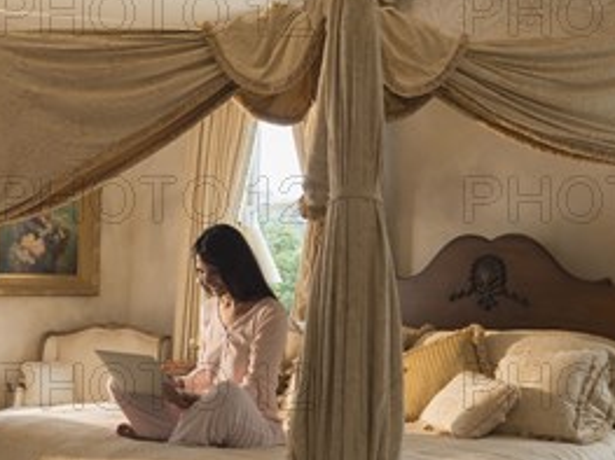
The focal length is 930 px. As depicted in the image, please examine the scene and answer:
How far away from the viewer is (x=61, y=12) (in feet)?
18.9

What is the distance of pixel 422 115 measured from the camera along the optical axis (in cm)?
504

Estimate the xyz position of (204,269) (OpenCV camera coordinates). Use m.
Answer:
(-0.40, 0.15, 3.55)

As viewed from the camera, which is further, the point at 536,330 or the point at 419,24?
the point at 536,330

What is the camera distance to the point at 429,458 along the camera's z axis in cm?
290

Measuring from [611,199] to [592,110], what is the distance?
4.66ft

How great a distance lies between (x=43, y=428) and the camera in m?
3.18

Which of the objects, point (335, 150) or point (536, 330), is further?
point (536, 330)

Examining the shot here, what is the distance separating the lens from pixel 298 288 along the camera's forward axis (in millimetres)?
5003

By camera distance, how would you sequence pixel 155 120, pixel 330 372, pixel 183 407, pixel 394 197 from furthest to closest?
pixel 394 197, pixel 183 407, pixel 155 120, pixel 330 372

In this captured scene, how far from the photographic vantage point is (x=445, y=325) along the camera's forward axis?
4576mm

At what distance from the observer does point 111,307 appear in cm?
656

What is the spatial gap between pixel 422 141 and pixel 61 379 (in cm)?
270

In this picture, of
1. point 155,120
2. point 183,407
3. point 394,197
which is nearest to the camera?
point 155,120

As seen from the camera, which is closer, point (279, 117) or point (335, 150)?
point (335, 150)

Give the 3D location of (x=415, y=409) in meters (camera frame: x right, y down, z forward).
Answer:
(0.43, 0.73, 3.79)

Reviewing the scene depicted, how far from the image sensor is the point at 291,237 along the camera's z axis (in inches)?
233

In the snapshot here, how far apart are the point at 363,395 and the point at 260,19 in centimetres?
115

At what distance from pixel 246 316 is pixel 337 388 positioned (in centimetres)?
138

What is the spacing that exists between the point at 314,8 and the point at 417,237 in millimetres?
2590

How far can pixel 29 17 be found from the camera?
18.9 ft

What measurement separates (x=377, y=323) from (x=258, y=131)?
12.8ft

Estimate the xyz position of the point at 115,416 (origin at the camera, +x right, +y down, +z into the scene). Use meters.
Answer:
(-0.74, 0.72, 3.52)
